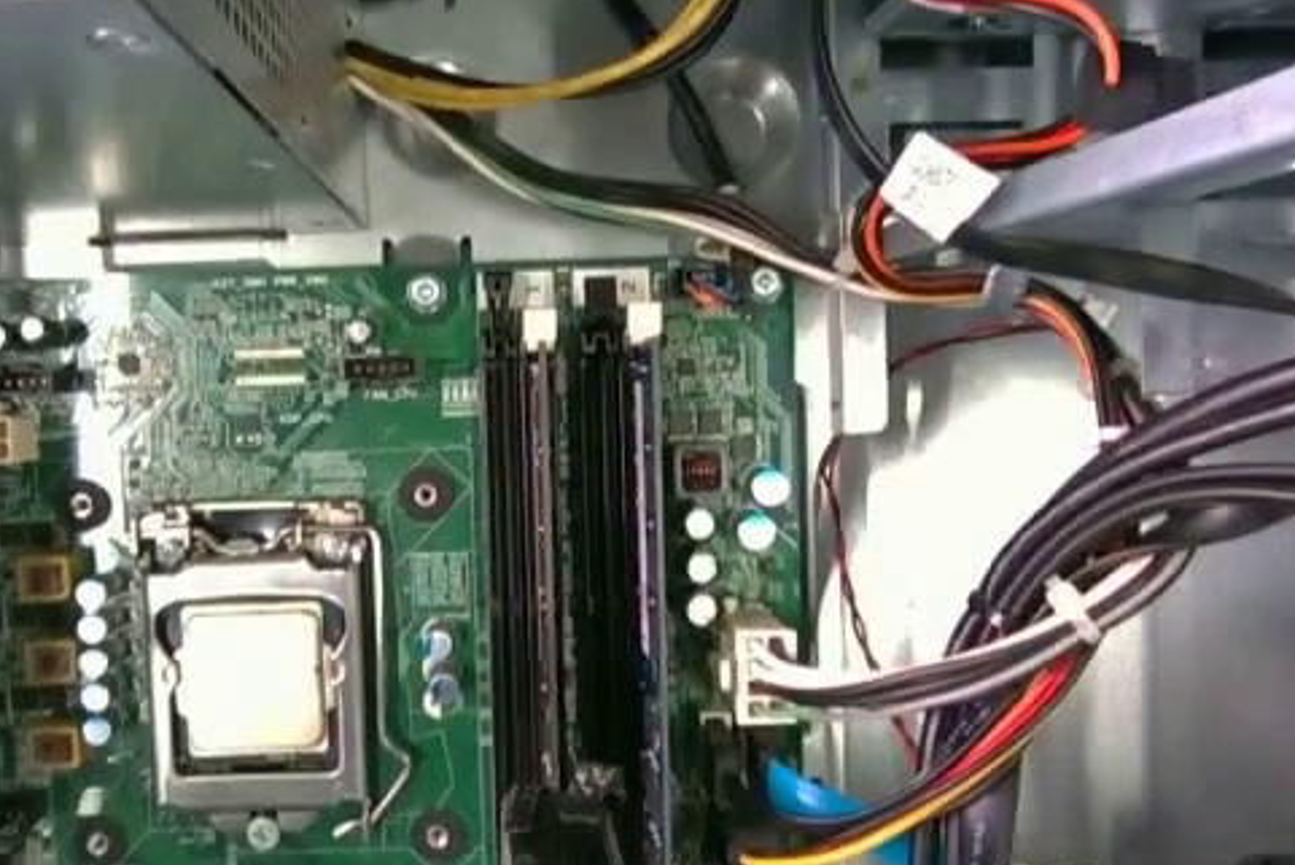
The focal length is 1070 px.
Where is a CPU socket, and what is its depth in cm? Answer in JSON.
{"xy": [254, 583], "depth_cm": 22.9}
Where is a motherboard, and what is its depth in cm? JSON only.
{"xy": [133, 618], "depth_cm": 23.3}
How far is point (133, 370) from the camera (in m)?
0.233
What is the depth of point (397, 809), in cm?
23.5
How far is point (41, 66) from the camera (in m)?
0.110
